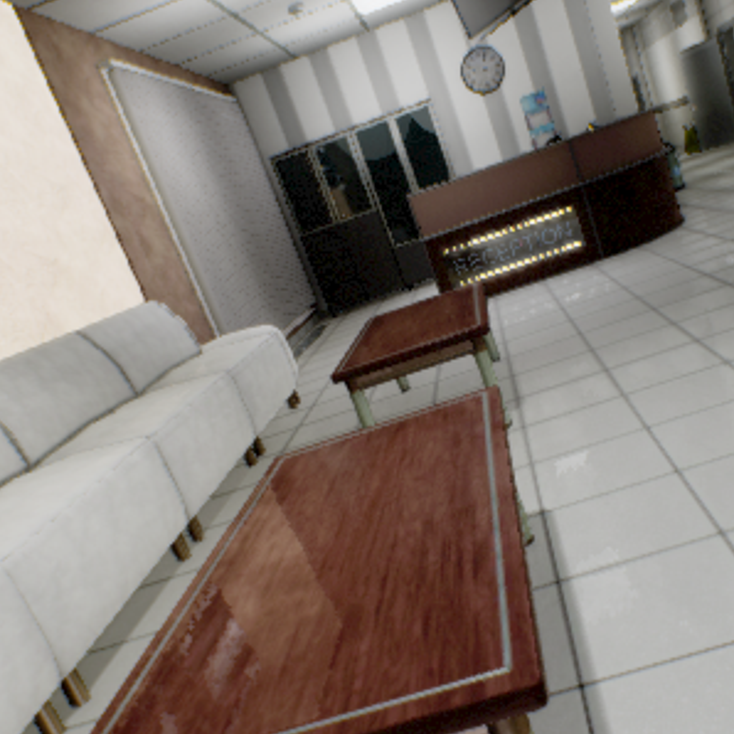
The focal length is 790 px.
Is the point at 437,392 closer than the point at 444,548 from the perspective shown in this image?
No

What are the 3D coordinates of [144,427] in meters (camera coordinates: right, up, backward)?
(-1.03, -0.30, -3.87)

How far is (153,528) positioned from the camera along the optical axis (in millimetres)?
3416

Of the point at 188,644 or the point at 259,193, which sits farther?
the point at 259,193

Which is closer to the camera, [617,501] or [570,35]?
[617,501]

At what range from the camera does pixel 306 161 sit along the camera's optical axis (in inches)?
410

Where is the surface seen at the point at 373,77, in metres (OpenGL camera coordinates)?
(0.15, 3.79, -10.61)

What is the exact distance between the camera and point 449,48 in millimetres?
10397

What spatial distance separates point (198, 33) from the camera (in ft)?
26.3

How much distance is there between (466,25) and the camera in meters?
5.75

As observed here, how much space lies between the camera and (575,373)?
4273mm

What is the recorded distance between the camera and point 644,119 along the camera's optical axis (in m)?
7.50

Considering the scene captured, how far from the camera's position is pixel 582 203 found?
7.38 metres

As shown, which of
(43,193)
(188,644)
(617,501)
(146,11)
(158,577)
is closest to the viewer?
(188,644)

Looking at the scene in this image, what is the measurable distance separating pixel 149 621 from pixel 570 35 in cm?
942

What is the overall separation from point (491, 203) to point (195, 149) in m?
3.03

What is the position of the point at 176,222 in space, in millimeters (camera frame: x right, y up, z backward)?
(-1621, 1243, -7213)

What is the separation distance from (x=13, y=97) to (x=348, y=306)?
5758 millimetres

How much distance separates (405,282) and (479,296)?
6129 millimetres

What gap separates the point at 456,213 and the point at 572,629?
19.5 feet

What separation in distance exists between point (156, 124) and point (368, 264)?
380 centimetres

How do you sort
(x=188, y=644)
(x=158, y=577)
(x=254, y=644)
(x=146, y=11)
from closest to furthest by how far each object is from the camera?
(x=254, y=644) < (x=188, y=644) < (x=158, y=577) < (x=146, y=11)

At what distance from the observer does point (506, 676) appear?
109cm
